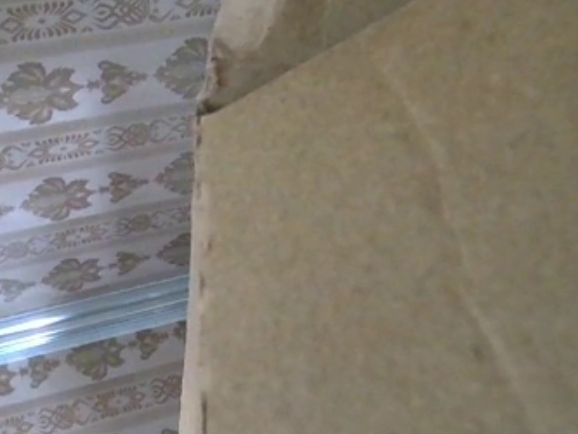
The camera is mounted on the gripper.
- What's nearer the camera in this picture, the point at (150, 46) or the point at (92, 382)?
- the point at (150, 46)
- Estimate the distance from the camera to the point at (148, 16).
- 526 mm
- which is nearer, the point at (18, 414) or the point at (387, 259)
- the point at (387, 259)
